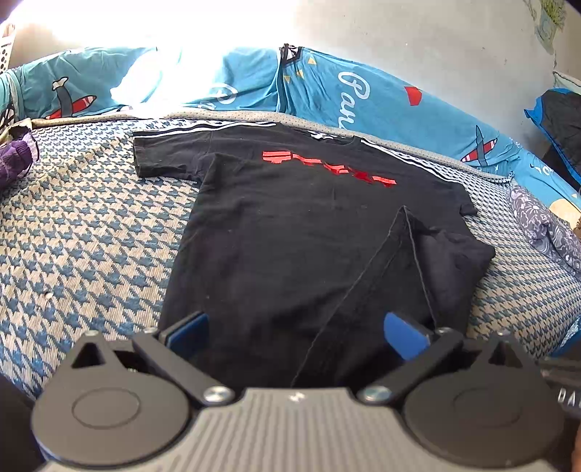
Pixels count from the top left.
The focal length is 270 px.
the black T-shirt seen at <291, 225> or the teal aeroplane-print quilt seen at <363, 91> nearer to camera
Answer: black T-shirt
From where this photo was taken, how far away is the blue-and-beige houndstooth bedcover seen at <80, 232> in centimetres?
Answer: 20.1
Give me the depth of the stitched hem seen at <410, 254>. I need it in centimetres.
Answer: 28.1
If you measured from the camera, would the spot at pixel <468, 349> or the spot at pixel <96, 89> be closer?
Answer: spot at pixel <468, 349>
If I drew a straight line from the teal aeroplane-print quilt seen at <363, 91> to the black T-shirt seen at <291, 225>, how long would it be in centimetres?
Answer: 45.7
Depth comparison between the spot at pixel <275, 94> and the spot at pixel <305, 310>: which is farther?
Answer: spot at pixel <275, 94>
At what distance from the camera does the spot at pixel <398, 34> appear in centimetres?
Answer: 50.4
